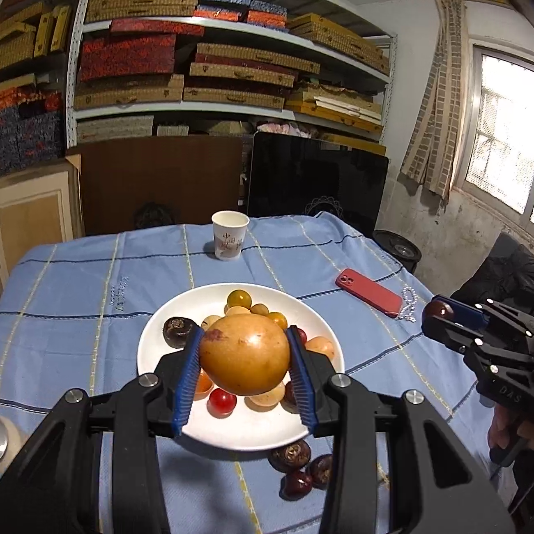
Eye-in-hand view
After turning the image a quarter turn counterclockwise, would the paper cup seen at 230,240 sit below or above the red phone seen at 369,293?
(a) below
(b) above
(a)

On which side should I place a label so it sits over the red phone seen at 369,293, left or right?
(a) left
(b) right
(b)

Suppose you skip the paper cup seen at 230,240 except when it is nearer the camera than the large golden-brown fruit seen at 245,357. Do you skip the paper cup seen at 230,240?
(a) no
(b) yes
(b)

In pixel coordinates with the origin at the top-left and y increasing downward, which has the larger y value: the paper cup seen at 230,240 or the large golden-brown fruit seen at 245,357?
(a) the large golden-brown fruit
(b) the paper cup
(a)

